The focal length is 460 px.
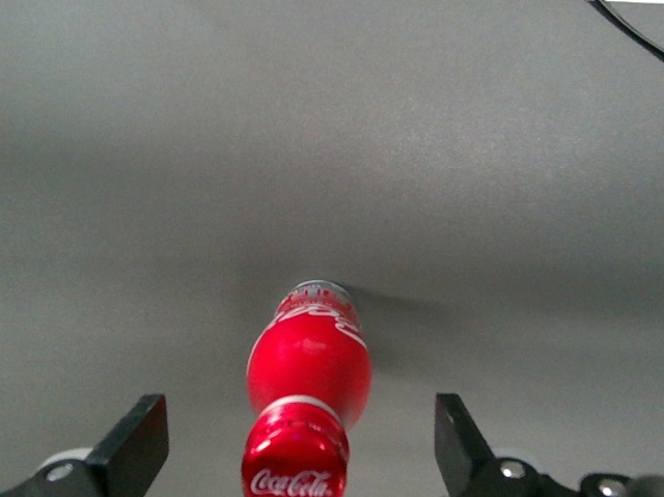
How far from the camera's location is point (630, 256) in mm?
297

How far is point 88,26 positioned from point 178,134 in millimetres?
88

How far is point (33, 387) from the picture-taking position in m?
0.29

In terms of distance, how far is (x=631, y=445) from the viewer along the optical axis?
0.994 ft

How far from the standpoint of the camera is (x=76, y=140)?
28.6cm

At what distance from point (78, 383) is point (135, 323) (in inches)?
2.16

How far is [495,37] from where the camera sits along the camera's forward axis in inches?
11.38

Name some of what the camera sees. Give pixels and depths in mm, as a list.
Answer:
- upright coke bottle (306,417): 127 mm

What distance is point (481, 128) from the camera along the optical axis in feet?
0.96

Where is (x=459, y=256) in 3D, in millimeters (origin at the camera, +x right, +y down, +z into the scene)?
(81, 5, 295)

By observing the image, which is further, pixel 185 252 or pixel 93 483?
pixel 185 252

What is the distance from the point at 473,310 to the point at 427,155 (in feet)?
0.34

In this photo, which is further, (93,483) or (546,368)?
(546,368)

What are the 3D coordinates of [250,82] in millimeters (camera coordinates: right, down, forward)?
(-51, -104, 287)

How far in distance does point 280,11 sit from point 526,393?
29.1cm

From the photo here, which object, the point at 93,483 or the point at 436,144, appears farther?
the point at 436,144

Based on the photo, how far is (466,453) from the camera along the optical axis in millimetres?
104

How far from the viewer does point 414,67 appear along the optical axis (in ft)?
0.95
